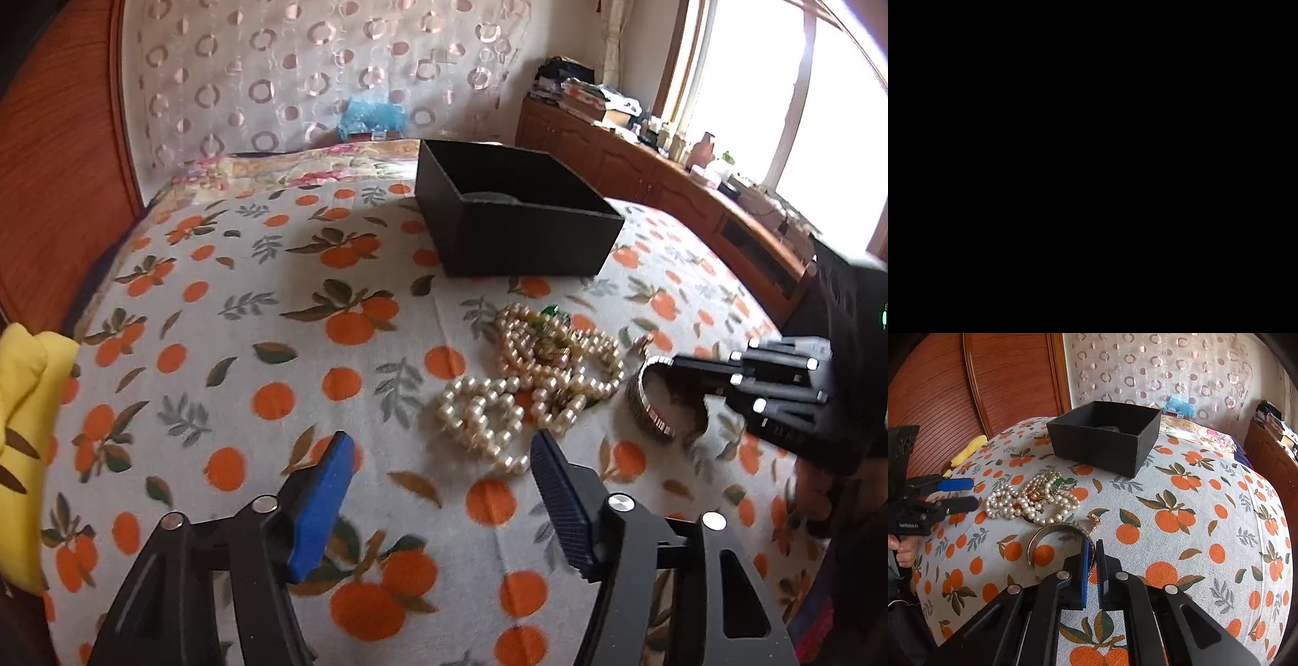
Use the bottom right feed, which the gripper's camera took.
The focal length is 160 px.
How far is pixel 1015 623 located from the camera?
49 mm

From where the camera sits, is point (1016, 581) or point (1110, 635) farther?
point (1016, 581)

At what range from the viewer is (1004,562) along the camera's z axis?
0.420 feet

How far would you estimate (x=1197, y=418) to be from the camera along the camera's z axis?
1.386m

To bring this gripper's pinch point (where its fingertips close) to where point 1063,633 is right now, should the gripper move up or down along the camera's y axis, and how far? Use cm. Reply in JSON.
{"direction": "down", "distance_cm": 5.7}

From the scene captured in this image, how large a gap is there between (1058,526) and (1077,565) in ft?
0.198

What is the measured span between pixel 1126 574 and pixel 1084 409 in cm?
25.9

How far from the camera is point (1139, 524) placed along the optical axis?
143 mm

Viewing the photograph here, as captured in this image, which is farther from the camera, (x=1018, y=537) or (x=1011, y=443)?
(x=1011, y=443)

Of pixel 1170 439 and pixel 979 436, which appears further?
pixel 979 436

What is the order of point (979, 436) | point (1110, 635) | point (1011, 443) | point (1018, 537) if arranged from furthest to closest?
point (979, 436) → point (1011, 443) → point (1018, 537) → point (1110, 635)

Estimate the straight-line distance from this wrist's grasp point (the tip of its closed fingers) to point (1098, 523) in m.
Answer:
0.027

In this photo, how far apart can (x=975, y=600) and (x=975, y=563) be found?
0.041 m

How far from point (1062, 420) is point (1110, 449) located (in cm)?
9.9

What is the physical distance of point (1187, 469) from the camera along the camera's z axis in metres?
0.189

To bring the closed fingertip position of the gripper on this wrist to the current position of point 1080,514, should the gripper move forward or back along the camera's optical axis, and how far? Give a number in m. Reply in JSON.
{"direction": "forward", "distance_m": 0.027}

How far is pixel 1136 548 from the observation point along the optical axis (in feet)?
0.419

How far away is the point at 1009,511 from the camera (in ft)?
0.522

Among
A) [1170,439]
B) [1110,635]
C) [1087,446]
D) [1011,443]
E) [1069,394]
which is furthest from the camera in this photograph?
[1069,394]

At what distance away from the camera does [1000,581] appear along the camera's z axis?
0.115 meters

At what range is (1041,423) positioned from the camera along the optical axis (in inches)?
14.05

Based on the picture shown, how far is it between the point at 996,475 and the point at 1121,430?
230mm

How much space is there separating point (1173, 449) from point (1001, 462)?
0.301m

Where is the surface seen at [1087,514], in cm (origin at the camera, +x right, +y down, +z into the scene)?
(-0.5, 0.9, 15.6)

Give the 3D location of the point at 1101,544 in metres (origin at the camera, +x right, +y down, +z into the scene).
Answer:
(0.007, 0.029, 0.115)

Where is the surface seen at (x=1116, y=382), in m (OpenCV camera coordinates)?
(0.305, -1.582, 1.541)

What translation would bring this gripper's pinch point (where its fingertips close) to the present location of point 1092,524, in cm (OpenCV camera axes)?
(-0.1, -1.8, 1.9)
